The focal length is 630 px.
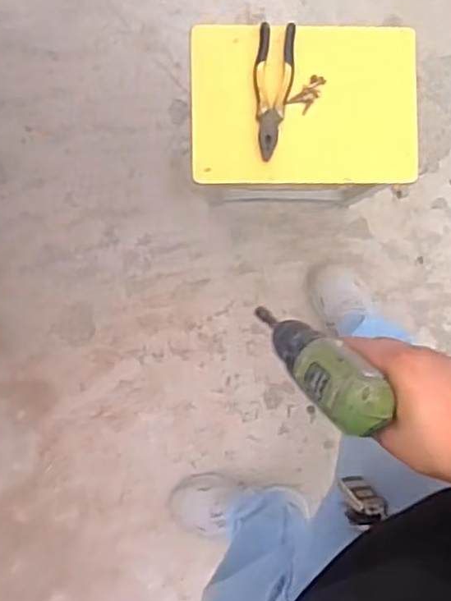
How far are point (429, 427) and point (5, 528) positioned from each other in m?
1.081

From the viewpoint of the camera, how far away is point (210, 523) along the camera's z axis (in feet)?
4.156

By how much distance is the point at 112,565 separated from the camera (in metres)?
1.309

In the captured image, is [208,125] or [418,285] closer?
[208,125]

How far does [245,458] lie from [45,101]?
32.43 inches

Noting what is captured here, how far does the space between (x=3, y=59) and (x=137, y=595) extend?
110.0 centimetres

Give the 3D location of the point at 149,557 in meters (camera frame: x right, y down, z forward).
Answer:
(-0.147, 0.505, 1.307)

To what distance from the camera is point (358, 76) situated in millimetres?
873

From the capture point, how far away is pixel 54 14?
1263 mm

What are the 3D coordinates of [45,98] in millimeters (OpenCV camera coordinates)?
(-362, -407, 1258)

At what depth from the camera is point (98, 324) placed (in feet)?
4.222

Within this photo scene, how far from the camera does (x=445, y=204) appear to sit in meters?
1.276

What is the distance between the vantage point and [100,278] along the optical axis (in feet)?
4.203

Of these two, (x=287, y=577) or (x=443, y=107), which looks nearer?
(x=287, y=577)

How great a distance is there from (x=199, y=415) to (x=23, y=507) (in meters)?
0.382

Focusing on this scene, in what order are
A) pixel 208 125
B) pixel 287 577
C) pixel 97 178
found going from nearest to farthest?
pixel 287 577 < pixel 208 125 < pixel 97 178

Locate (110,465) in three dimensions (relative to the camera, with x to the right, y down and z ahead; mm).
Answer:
(-227, 325, 1307)

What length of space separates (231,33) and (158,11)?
1.557 feet

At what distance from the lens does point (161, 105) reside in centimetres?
126.1

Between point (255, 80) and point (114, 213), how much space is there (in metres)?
0.499

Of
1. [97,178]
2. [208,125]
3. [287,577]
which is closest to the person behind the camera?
[287,577]

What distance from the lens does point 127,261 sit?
1279mm

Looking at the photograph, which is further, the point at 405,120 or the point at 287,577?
the point at 405,120
